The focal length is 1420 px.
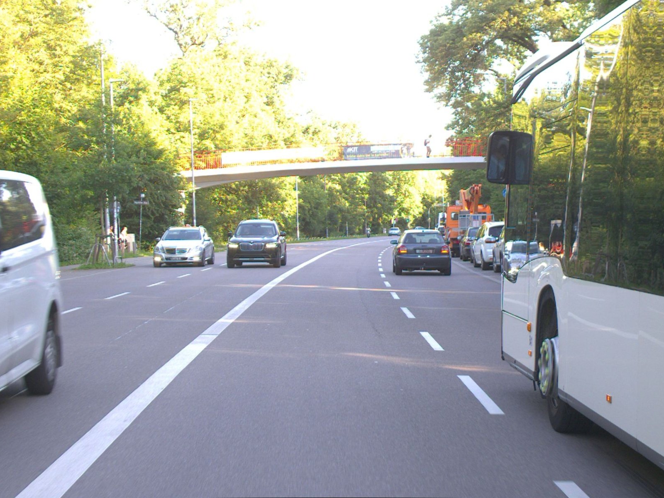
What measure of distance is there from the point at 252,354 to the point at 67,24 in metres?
58.1

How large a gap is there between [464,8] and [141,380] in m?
62.9

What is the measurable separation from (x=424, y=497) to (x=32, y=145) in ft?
172

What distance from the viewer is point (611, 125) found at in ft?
29.2

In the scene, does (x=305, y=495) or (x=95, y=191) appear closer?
(x=305, y=495)

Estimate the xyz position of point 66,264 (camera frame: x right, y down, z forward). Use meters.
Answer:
(-2.40, 0.14, 12.84)

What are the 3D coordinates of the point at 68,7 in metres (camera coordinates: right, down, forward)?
(-13.78, -12.55, 74.17)

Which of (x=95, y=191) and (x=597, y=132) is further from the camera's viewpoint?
(x=95, y=191)

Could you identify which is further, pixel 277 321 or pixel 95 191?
pixel 95 191

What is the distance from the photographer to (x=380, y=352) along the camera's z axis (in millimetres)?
17169

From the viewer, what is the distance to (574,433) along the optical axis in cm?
1033

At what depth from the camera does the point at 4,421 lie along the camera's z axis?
33.9 feet

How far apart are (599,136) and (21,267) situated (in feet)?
15.2

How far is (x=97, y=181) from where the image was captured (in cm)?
5122

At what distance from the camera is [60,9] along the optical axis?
7373 cm

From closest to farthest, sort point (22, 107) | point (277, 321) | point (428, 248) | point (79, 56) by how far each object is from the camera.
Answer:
point (277, 321) → point (428, 248) → point (22, 107) → point (79, 56)

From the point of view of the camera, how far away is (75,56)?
71.3 meters

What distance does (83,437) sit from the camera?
33.5 ft

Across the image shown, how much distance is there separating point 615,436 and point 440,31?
6562cm

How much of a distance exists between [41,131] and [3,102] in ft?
18.4

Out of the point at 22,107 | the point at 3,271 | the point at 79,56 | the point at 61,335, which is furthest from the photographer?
the point at 79,56

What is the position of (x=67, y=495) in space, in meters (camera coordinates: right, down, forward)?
(-1.49, 1.38, 8.03)

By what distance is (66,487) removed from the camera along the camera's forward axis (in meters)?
8.25
